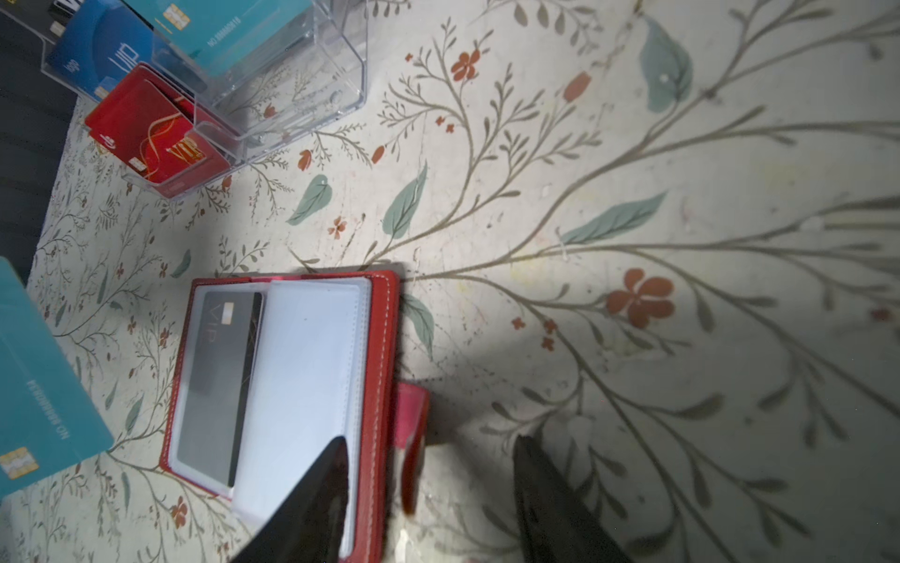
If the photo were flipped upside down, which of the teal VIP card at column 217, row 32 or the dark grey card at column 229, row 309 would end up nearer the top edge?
the dark grey card
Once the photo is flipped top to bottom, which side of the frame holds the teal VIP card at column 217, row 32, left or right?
left
